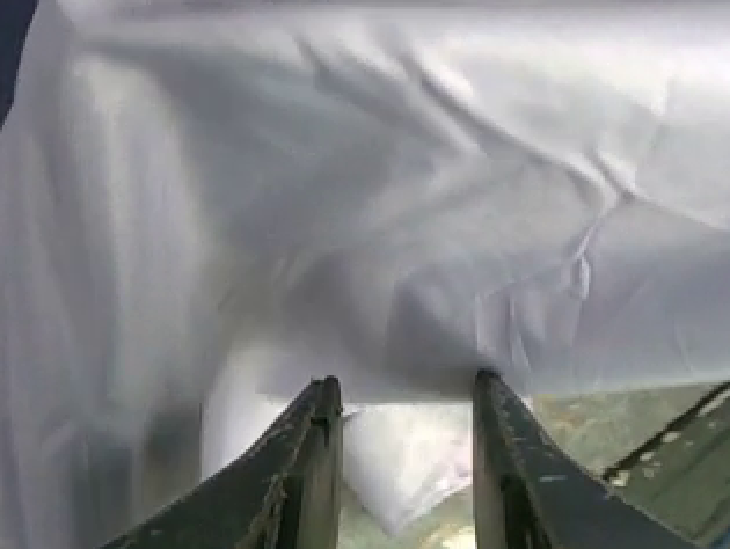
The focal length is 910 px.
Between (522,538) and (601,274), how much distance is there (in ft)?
0.21

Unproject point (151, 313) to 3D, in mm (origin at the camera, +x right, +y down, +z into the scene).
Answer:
(-32, 6, 141)

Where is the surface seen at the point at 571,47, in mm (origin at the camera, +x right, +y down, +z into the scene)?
(30, -33, 130)

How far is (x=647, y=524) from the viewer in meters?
0.09

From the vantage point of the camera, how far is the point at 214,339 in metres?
0.15

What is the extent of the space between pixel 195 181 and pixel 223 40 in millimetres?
22

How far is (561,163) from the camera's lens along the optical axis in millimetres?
136

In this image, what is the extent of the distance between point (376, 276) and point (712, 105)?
5.7cm

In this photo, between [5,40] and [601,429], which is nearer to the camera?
[5,40]

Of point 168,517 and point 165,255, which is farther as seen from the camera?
point 165,255

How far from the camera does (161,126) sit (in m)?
0.14

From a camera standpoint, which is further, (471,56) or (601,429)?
(601,429)

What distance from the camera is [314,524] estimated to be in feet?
0.35

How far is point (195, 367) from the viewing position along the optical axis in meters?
0.15

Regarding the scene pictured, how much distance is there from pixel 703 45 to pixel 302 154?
62mm

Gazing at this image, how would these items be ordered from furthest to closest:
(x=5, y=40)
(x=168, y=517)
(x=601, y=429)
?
(x=601, y=429), (x=5, y=40), (x=168, y=517)

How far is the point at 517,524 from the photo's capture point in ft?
0.30

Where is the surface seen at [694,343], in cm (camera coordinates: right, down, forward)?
(5.3, 1.1, 14.2)

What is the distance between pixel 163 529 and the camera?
0.09 metres

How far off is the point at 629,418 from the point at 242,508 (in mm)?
261

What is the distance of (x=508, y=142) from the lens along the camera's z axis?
5.30 inches

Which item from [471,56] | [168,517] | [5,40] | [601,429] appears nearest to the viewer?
[168,517]

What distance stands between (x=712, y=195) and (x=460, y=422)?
0.408 ft
